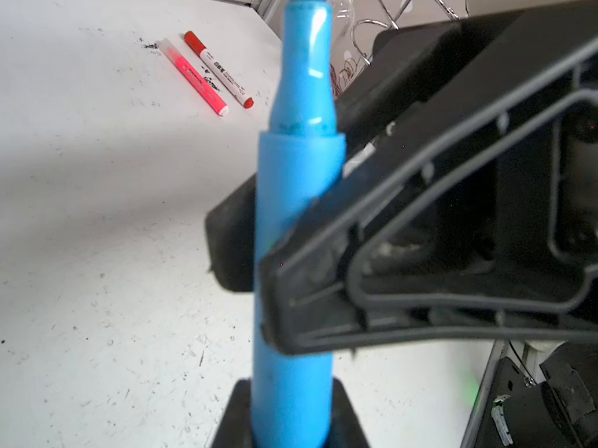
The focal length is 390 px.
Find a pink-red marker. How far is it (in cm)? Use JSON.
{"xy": [194, 78], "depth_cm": 51.8}
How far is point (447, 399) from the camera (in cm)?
41.2
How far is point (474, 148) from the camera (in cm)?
6.7
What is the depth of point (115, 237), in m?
0.321
